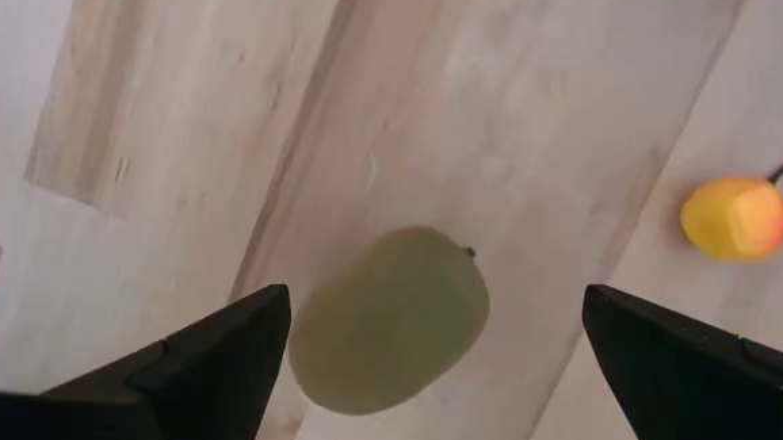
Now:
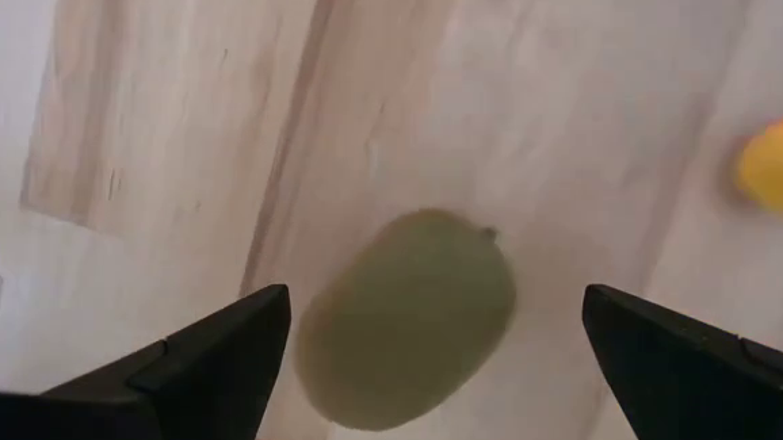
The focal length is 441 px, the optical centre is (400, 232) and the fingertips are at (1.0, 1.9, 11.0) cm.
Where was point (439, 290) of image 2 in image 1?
[420, 298]
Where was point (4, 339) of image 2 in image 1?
out of view
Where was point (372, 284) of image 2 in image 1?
[360, 286]
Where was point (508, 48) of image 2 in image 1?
[503, 85]
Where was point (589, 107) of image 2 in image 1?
[566, 145]
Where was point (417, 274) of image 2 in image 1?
[402, 281]
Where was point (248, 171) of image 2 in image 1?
[253, 170]
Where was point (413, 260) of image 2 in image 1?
[399, 269]
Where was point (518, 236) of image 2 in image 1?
[492, 254]
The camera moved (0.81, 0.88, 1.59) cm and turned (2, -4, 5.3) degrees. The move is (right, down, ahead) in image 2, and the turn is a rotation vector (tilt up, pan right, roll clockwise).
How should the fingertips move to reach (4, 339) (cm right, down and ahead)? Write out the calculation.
Same point in image 1: out of view, so can't triangulate
Depth by eye: about 17.2 cm
Right of the camera: about -15.7 cm
Down from the camera: about 4.2 cm
Offset = (right, down, depth) - fingertips = (-15.7, 4.2, 17.2) - (1.0, 1.9, 11.0) = (-16.7, 2.3, 6.2) cm
Is that point where the fingertips would close? no
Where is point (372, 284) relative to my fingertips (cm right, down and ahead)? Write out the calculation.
Same point in image 1: (360, 286)
Lens distortion: small
Corrected for the turn = (360, 286) rotated by (-2, 4, -5.3) degrees = (397, 304)
Shift in x = 397 - 372 = 25 px
Pixels from centre = 397 - 400 = -3 px
Depth = (focal length * move right - pixels from centre * move ahead) / shift = (441 * 0.81 - (-3) * 1.59) / 25 = (357.21 - (-4.77)) / 25 = 361.98 / 25 = 14.5 cm
Right of the camera = (x - centre x) * depth / focal length = (372 - 400) * 14.5 / 441 = -0.9 cm
Down from the camera = (y - centre y) * depth / focal length = (284 - 232) * 14.5 / 441 = 1.7 cm
Offset = (right, down, depth) - fingertips = (-0.9, 1.7, 14.5) - (1.0, 1.9, 11.0) = (-1.9, -0.2, 3.5) cm
Is that point where the fingertips would close? no
